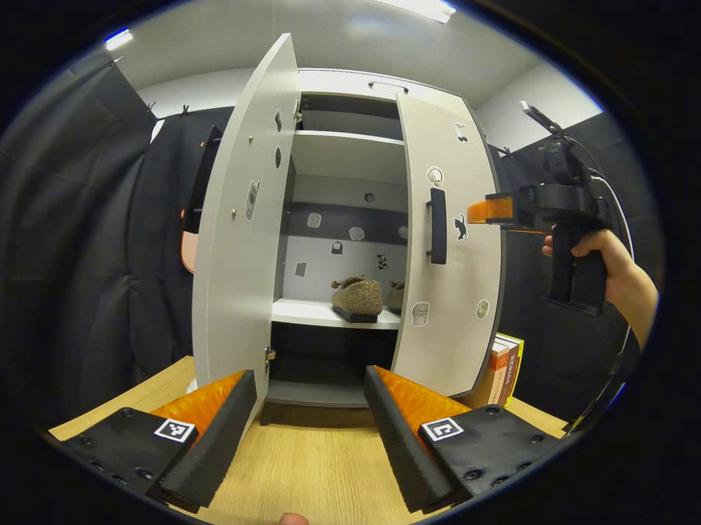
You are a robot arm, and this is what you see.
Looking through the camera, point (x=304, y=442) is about 36.2 centimeters away.
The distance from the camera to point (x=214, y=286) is 17.9 centimeters.
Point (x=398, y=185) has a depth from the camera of 86.1 centimeters.
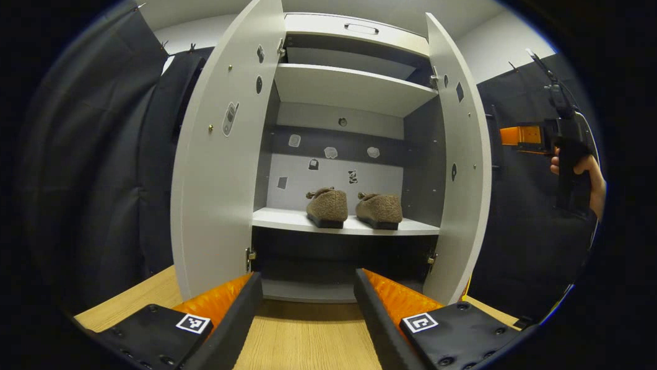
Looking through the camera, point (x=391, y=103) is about 66.2 centimeters away.
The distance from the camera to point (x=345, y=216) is 44.3 centimeters.
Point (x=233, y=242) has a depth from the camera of 33.3 centimeters.
